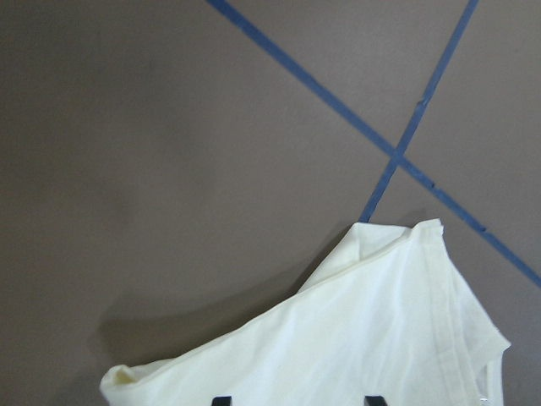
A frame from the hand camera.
Query: Find the distance between pixel (x=387, y=265) and the camera. Give it in centimeters.
Result: 33.2 cm
Query: Distance from camera to pixel (x=265, y=321): does it exceed 20 cm?
Result: yes
Query: Pixel (x=311, y=15): more than 60 cm from the lens or not?
Result: no
Query: In this image, is pixel (x=84, y=108) over 30 cm away from the camera?
Result: no
Query: Give me the range from the camera to pixel (x=477, y=238). Give it in centimeters.
Result: 37.6 cm
Query: Between pixel (x=97, y=23) and pixel (x=439, y=26), which is further from where the shot was taken?
Result: pixel (x=439, y=26)
Query: Report the point-to-point distance between pixel (x=439, y=26) and pixel (x=311, y=15). Give it in centimeters.
Result: 13.5 cm
